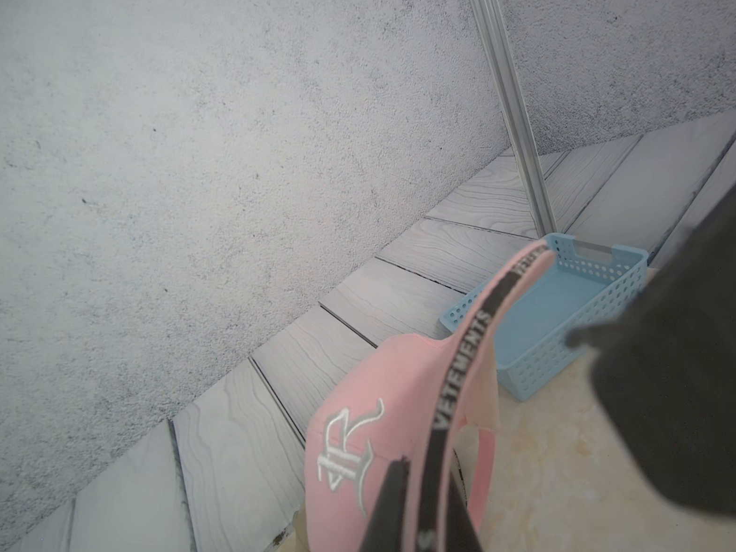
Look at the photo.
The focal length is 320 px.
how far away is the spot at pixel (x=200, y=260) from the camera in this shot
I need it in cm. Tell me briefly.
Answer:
The distance from the camera to the spot at pixel (x=200, y=260) is 44.6 cm.
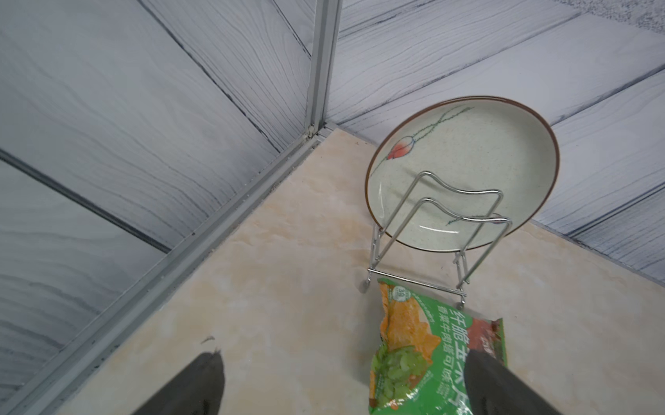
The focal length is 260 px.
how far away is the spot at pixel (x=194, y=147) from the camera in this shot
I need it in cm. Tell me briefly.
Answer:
The distance from the camera to the spot at pixel (x=194, y=147) is 30.8 cm.
